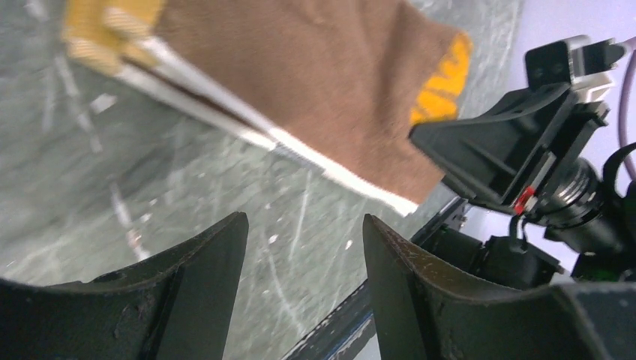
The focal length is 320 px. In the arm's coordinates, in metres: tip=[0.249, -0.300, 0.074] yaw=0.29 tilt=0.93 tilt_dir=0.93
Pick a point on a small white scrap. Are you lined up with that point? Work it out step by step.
Small white scrap: pixel (104, 100)
Where the gripper would land if it went straight down: (221, 180)
Gap right in the picture ≈ -0.051 m
Gap up in the picture ≈ 0.052 m
Picture right, in the arm's axes = (cos(yaw), sin(yaw)) = (cos(0.29), sin(0.29)) = (0.958, 0.286)
Picture up, in the arm's axes = (-sin(yaw), cos(yaw)) = (-0.286, 0.958)
Move = gap right × picture right + gap up × picture up = -0.051 × (0.958, 0.286) + 0.052 × (-0.286, 0.958) = (-0.064, 0.035) m
Goal = tip + move = (0.249, -0.300) + (-0.064, 0.035) = (0.185, -0.265) m
Length of the move = √((-0.064)² + 0.035²) = 0.073 m
Lined up (within 0.02 m)? 0.073 ≥ 0.02, so no
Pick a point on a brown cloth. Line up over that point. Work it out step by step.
Brown cloth: pixel (340, 54)
Where the gripper would land if it went straight down: (221, 180)
Gap right in the picture ≈ 0.077 m
Gap up in the picture ≈ 0.070 m
Picture right, in the arm's axes = (cos(yaw), sin(yaw)) = (cos(0.29), sin(0.29)) = (0.958, 0.286)
Picture up, in the arm's axes = (-sin(yaw), cos(yaw)) = (-0.286, 0.958)
Move = gap right × picture right + gap up × picture up = 0.077 × (0.958, 0.286) + 0.070 × (-0.286, 0.958) = (0.054, 0.089) m
Goal = tip + move = (0.249, -0.300) + (0.054, 0.089) = (0.303, -0.211) m
Length of the move = √(0.054² + 0.089²) = 0.104 m
Lined up to begin with (within 0.02 m)? 0.104 ≥ 0.02, so no
